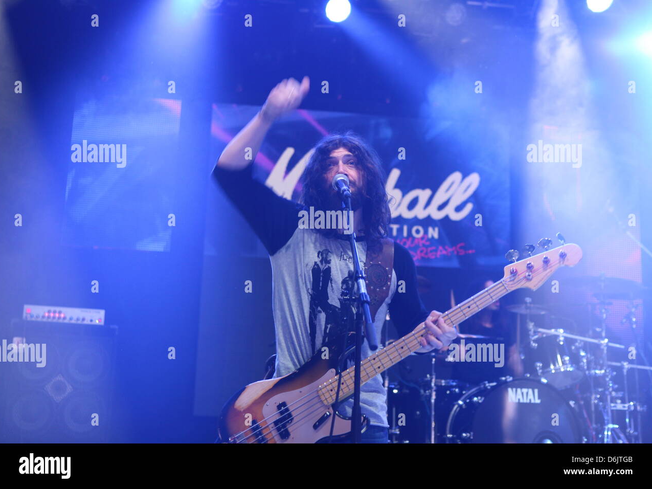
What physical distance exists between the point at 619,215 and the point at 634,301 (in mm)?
803

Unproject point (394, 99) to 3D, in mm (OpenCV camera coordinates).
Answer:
(635, -1353, 5699)

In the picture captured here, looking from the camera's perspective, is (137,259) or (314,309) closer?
(314,309)

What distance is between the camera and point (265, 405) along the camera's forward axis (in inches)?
141

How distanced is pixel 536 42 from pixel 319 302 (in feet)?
11.5

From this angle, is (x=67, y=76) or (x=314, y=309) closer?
(x=314, y=309)

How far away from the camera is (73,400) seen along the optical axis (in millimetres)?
4859

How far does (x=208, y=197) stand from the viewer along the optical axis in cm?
553

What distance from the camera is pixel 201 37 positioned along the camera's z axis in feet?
18.3

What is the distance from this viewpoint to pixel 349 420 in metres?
3.52

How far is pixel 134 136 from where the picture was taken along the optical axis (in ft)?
18.0

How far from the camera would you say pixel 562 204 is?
563 cm

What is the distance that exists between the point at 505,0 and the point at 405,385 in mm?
3460

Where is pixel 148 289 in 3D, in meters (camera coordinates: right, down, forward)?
(-1.58, 0.40, 5.44)

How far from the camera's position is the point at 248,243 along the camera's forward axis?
552cm

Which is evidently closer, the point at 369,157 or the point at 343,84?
the point at 369,157

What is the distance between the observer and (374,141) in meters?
5.55

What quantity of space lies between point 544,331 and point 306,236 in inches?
91.0

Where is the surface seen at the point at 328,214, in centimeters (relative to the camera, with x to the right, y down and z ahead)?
(2, -20, 413)

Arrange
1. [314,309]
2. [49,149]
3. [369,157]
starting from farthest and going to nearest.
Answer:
1. [49,149]
2. [369,157]
3. [314,309]

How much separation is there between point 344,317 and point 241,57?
3.04 meters

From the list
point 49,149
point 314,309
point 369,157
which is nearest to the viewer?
point 314,309

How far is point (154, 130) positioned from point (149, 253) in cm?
111
